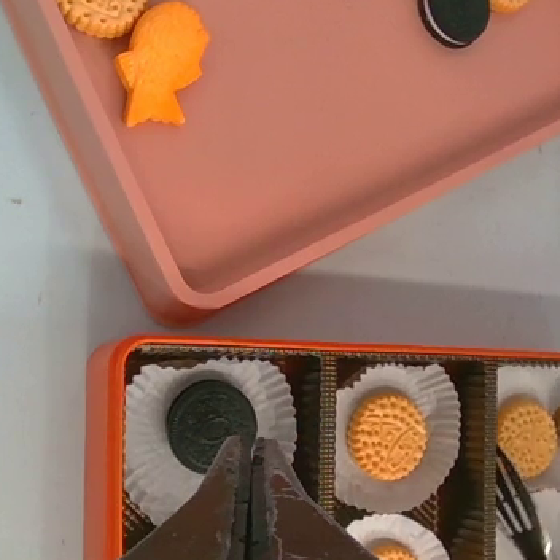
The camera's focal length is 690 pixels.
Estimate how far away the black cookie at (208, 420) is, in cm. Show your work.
Actual size ~ 4.5 cm
Endpoints: (171, 446), (245, 397)
Size in the image = sqrt((245 - 171)**2 + (446 - 397)**2) = 89 px
Depth = focal length * actual size / size in the image = 690 * 4.5 / 89 = 34.9 cm
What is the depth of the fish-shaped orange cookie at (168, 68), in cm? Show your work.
Actual size ~ 3.4 cm
Endpoints: (125, 52), (196, 79)
Size in the image = sqrt((196 - 125)**2 + (79 - 52)**2) = 76 px
Depth = focal length * actual size / size in the image = 690 * 3.4 / 76 = 30.9 cm
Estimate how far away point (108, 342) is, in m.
0.304
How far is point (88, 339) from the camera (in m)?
0.328
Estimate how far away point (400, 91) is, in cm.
39.1
